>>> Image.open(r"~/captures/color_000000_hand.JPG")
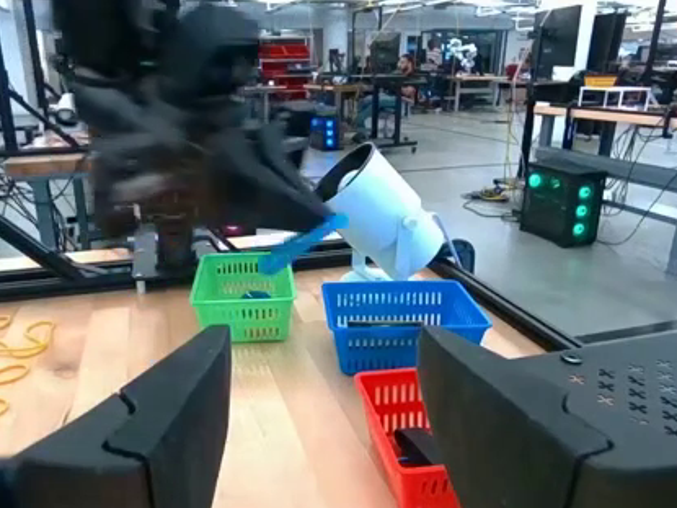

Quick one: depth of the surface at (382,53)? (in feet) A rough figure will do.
17
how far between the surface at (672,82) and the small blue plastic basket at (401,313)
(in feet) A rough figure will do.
11
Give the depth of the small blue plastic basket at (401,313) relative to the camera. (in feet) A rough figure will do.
2
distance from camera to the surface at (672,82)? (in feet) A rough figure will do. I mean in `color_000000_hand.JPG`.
10
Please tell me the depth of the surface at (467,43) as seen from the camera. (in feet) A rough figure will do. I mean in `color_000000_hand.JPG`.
17
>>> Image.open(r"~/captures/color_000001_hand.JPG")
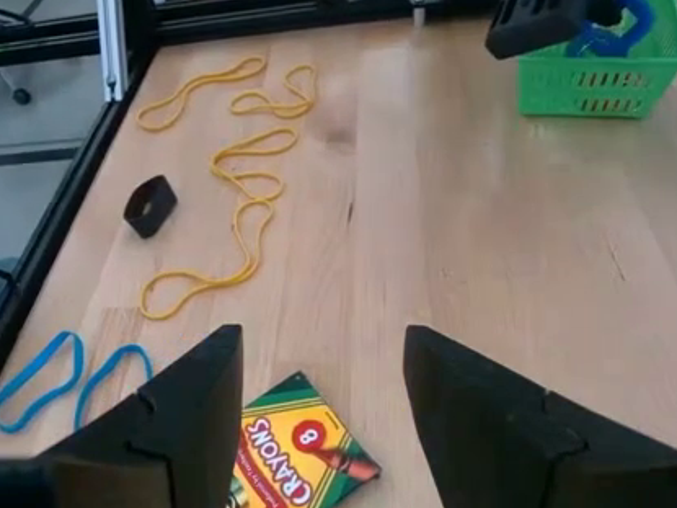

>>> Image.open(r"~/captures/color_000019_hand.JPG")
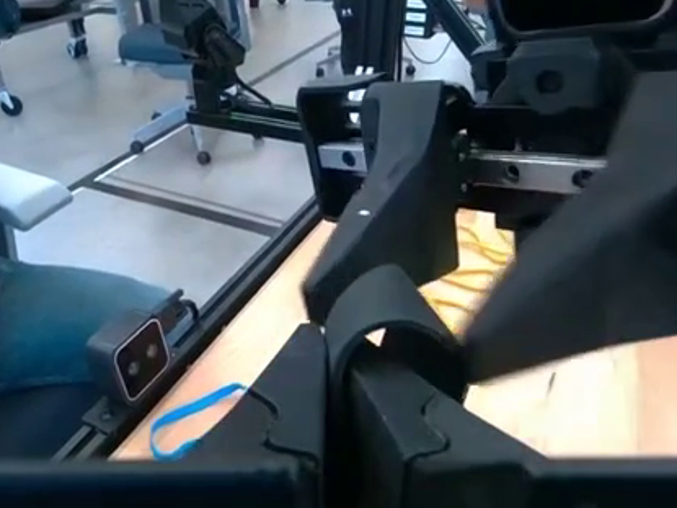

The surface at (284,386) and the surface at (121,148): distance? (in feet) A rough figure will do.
9
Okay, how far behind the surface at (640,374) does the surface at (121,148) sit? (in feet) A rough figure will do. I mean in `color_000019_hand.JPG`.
7
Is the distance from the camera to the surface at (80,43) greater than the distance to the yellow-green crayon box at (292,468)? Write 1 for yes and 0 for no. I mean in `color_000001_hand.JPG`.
1
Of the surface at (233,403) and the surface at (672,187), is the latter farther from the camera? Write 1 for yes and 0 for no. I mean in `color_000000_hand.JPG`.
1
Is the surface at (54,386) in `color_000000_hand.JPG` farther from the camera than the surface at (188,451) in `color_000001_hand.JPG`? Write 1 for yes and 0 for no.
1
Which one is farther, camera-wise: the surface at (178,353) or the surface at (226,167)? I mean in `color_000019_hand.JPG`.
surface at (226,167)
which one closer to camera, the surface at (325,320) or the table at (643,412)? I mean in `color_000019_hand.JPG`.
surface at (325,320)
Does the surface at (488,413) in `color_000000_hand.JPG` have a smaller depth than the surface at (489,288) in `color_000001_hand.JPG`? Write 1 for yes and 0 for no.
1
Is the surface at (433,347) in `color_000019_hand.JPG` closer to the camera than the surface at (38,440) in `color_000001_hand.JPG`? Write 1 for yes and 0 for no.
1
